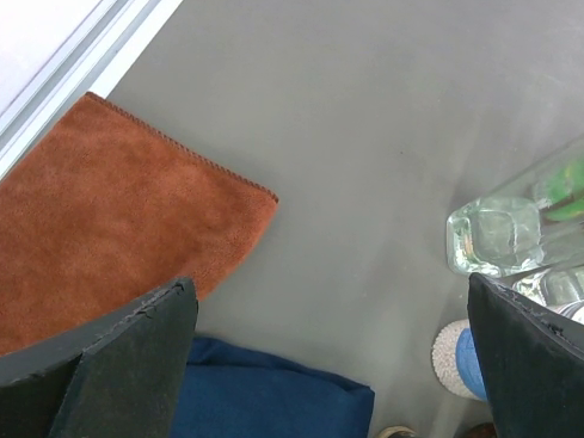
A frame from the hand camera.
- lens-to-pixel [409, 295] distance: 0.364 m
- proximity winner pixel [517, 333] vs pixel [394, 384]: Pixel [517, 333]
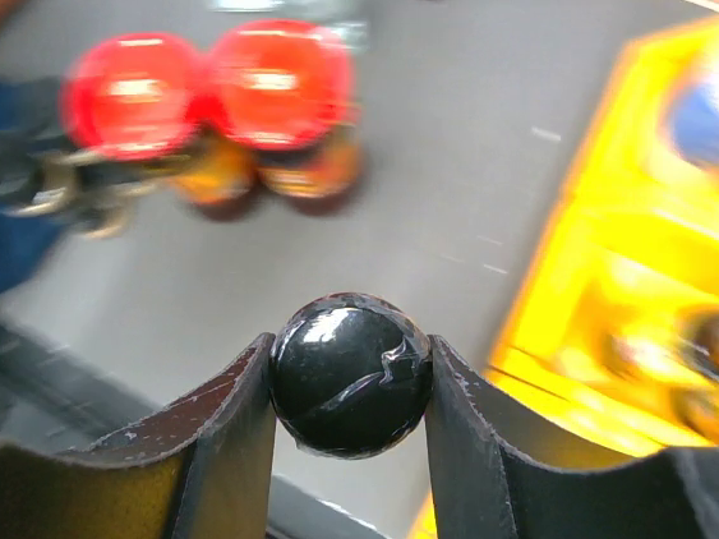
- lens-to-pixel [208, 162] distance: 0.292 m
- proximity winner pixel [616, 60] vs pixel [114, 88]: Pixel [114, 88]
